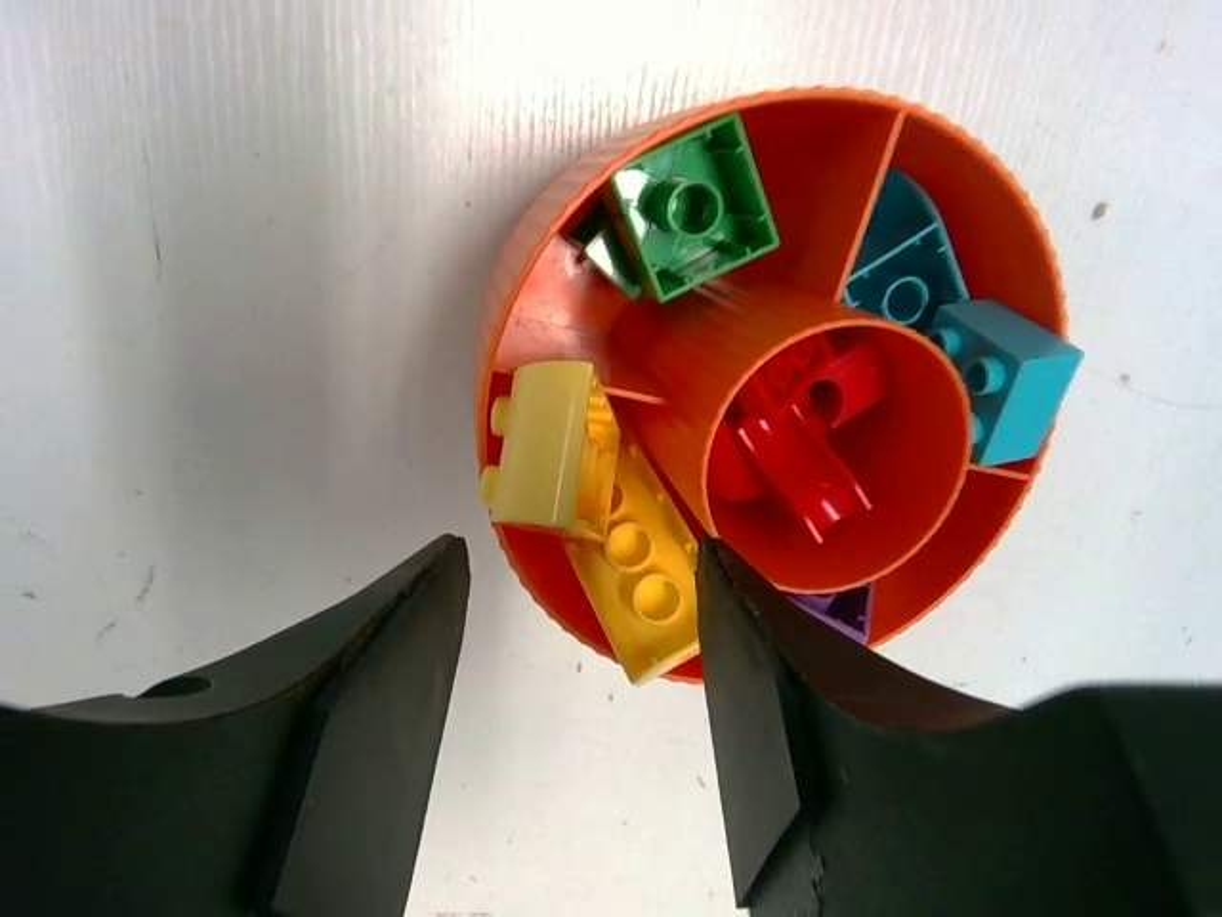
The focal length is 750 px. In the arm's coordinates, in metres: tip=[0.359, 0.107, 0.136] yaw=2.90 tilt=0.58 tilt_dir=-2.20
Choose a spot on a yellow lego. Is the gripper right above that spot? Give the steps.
Yellow lego: at (554, 476)
Going straight down, the gripper lands at: (577, 546)
Gap right in the image: about -0.005 m
Gap up in the image: about 0.016 m
Image right, in the arm's axes = (cos(yaw), sin(yaw)) = (cos(2.90), sin(2.90)) = (-0.971, 0.239)
Image up, in the arm's axes = (-sin(yaw), cos(yaw)) = (-0.239, -0.971)
Move = gap right * image right + gap up * image up = -0.005 * (-0.971, 0.239) + 0.016 * (-0.239, -0.971) = (0.001, -0.017) m
Target = tip + move = (0.359, 0.107) + (0.001, -0.017) = (0.360, 0.090) m
Distance to move = sqrt(0.001^2 + (-0.017)^2) = 0.017 m
Lined up (within 0.02 m)? 0.017 < 0.02, so yes
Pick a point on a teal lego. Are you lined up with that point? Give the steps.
Teal lego: at (1016, 367)
Going straight down, the gripper lands at: (577, 546)
Gap right in the image: about 0.110 m
Gap up in the image: about 0.029 m
Image right, in the arm's axes = (cos(yaw), sin(yaw)) = (cos(2.90), sin(2.90)) = (-0.971, 0.239)
Image up, in the arm's axes = (-sin(yaw), cos(yaw)) = (-0.239, -0.971)
Move = gap right * image right + gap up * image up = 0.110 * (-0.971, 0.239) + 0.029 * (-0.239, -0.971) = (-0.114, -0.002) m
Target = tip + move = (0.359, 0.107) + (-0.114, -0.002) = (0.245, 0.105) m
Distance to move = sqrt((-0.114)^2 + (-0.002)^2) = 0.114 m
Lined up (within 0.02 m)? 0.114 >= 0.02, so no
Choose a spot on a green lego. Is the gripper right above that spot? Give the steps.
Green lego: at (694, 218)
Going straight down, the gripper lands at: (577, 546)
Gap right in the image: about 0.035 m
Gap up in the image: about 0.062 m
Image right, in the arm's axes = (cos(yaw), sin(yaw)) = (cos(2.90), sin(2.90)) = (-0.971, 0.239)
Image up, in the arm's axes = (-sin(yaw), cos(yaw)) = (-0.239, -0.971)
Move = gap right * image right + gap up * image up = 0.035 * (-0.971, 0.239) + 0.062 * (-0.239, -0.971) = (-0.049, -0.052) m
Target = tip + move = (0.359, 0.107) + (-0.049, -0.052) = (0.310, 0.055) m
Distance to move = sqrt((-0.049)^2 + (-0.052)^2) = 0.071 m
Lined up (within 0.02 m)? 0.071 >= 0.02, so no
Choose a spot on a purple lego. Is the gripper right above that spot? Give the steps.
Purple lego: at (842, 610)
Going straight down, the gripper lands at: (577, 546)
Gap right in the image: about 0.070 m
Gap up in the image: about -0.031 m
Image right, in the arm's axes = (cos(yaw), sin(yaw)) = (cos(2.90), sin(2.90)) = (-0.971, 0.239)
Image up, in the arm's axes = (-sin(yaw), cos(yaw)) = (-0.239, -0.971)
Move = gap right * image right + gap up * image up = 0.070 * (-0.971, 0.239) + (-0.031) * (-0.239, -0.971) = (-0.061, 0.047) m
Target = tip + move = (0.359, 0.107) + (-0.061, 0.047) = (0.298, 0.154) m
Distance to move = sqrt((-0.061)^2 + 0.047^2) = 0.077 m
Lined up (within 0.02 m)? 0.077 >= 0.02, so no
